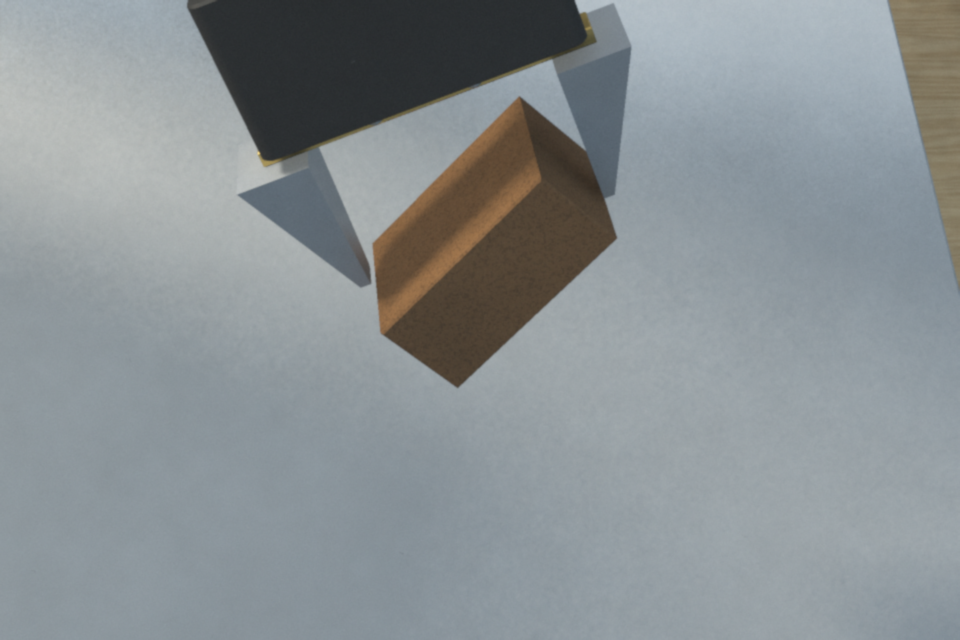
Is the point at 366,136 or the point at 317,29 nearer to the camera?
the point at 317,29

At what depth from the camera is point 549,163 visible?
584 mm

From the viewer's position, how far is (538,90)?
0.864 metres

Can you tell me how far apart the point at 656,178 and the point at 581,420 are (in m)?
0.135

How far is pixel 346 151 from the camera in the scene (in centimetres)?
83.3

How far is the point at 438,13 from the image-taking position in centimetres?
54.5

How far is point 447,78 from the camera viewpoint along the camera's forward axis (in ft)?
1.829

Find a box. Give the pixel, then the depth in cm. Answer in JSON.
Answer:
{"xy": [489, 244], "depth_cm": 57.6}

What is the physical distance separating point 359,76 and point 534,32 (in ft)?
0.185

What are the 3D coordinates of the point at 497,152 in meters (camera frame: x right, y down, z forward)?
(0.006, -0.057, 0.602)

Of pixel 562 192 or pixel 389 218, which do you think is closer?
pixel 562 192

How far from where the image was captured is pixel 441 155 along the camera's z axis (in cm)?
83.9

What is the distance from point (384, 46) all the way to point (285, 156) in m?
0.055

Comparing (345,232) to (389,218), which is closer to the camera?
(345,232)

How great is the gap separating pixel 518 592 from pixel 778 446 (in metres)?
0.140

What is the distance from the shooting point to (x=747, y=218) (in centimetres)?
84.8

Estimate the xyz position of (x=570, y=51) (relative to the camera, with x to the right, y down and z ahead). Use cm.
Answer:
(2.9, -8.6, 56.8)

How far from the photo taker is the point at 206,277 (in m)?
0.793
